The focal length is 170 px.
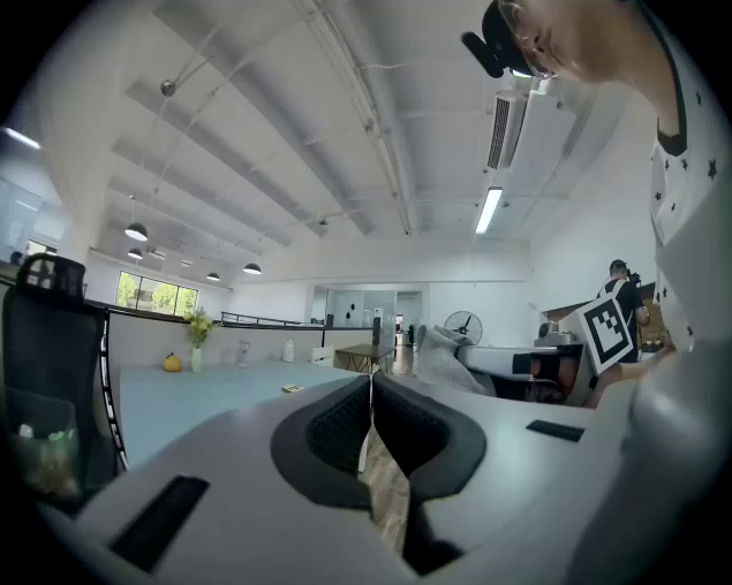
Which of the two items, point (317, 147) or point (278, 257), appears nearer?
point (317, 147)

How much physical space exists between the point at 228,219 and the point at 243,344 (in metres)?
4.614

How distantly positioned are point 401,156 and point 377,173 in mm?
708

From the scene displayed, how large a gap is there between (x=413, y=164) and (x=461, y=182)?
2.975 ft

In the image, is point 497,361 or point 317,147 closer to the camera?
point 497,361

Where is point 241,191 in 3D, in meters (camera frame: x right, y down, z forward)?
(-2.757, -2.220, 3.042)

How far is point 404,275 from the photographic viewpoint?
4143mm

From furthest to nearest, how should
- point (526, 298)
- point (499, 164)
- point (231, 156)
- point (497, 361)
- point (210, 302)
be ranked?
point (210, 302) → point (526, 298) → point (231, 156) → point (499, 164) → point (497, 361)

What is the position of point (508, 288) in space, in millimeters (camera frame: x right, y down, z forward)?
(3175, -82, 3218)

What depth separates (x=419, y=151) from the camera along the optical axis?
81.20 inches

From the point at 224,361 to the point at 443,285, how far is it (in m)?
3.980

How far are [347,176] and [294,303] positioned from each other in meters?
3.763

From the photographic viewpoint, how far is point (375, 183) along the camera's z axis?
291.9 cm

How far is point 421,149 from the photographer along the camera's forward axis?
2.013 meters

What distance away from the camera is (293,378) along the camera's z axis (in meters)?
0.904

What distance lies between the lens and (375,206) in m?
3.394

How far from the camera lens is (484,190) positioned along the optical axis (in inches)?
96.14

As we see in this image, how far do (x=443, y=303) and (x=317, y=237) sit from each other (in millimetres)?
4006

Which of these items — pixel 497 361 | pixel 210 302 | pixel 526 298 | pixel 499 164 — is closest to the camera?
pixel 497 361

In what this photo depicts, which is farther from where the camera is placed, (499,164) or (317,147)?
(317,147)

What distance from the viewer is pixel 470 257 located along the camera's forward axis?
142.76 inches

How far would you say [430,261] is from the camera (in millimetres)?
3959

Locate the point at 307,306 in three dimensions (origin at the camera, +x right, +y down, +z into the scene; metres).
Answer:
(-1.714, 0.423, 4.922)
